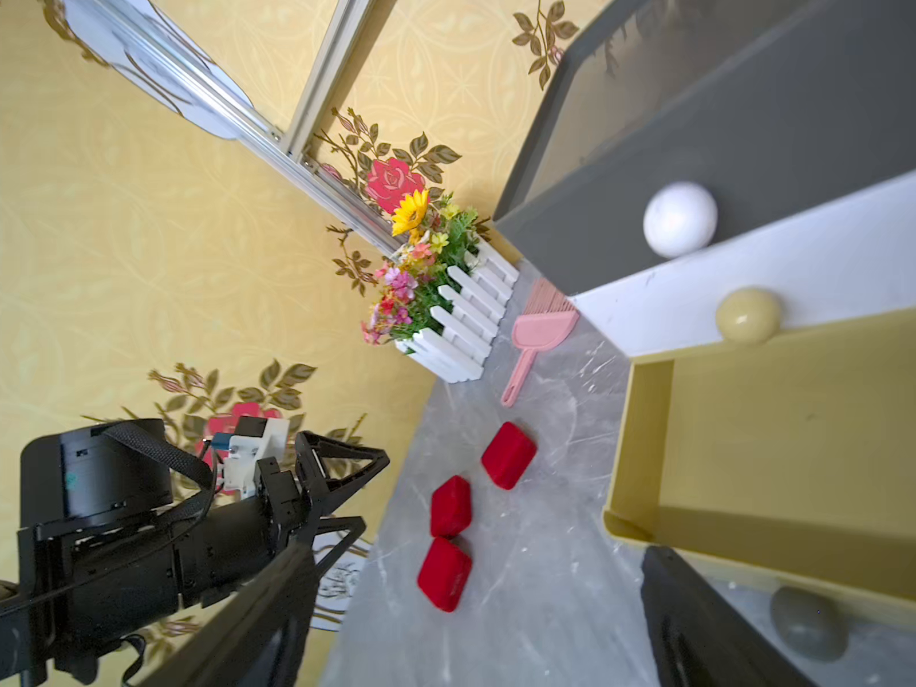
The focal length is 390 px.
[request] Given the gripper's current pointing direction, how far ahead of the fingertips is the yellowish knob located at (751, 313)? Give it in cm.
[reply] About 12 centimeters
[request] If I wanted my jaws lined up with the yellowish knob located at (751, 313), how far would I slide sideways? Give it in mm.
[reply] Right by 137 millimeters
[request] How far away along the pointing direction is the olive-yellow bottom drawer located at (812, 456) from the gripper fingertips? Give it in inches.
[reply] About 5 inches
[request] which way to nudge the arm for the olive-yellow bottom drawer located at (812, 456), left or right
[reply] Right
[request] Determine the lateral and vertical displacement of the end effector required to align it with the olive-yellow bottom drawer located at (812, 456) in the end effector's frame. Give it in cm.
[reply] Right by 21 centimeters / down by 7 centimeters
